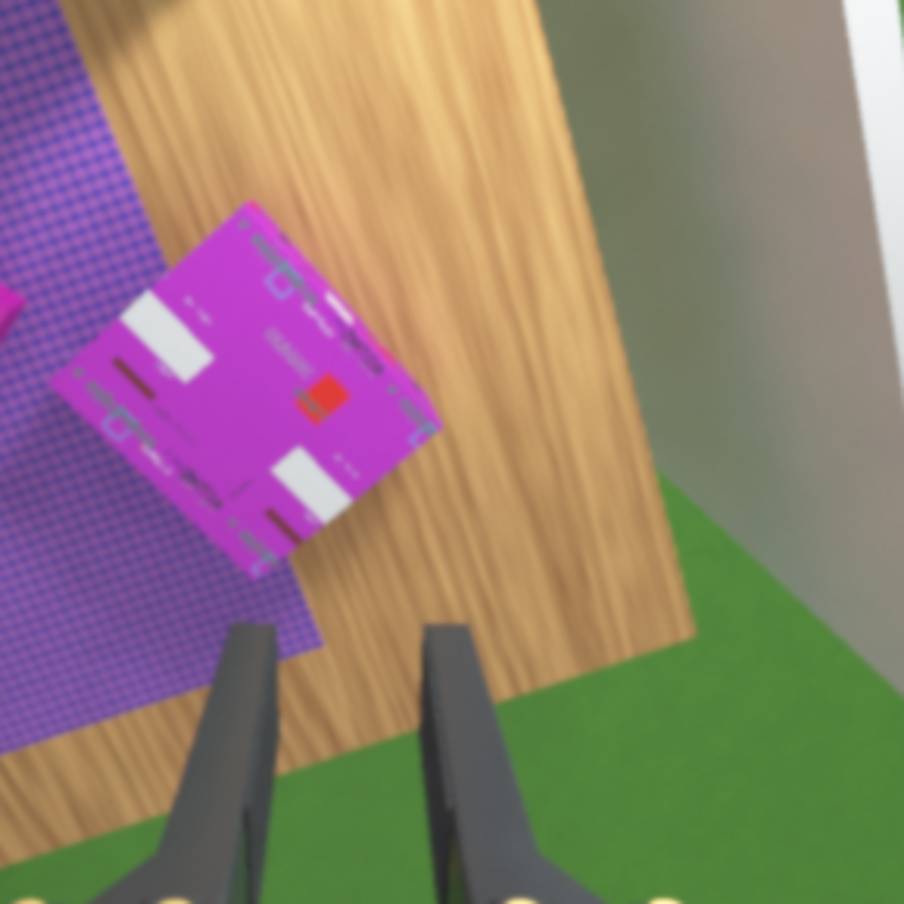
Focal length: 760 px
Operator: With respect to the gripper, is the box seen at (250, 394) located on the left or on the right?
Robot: Left
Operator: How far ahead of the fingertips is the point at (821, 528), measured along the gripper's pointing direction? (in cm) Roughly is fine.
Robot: About 30 centimetres
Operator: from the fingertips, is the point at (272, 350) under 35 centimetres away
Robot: Yep
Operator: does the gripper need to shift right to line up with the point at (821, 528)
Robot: Yep
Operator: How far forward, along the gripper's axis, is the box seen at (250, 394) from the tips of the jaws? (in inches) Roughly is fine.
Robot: About 10 inches
